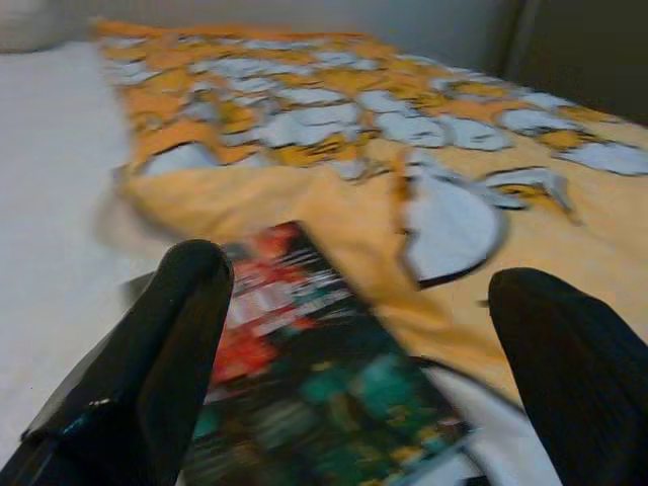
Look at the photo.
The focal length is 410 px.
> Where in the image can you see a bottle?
I can't find the bottle in this picture.
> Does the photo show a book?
Yes.
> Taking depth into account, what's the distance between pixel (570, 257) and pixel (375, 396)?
Somewhere around 17.6 cm.
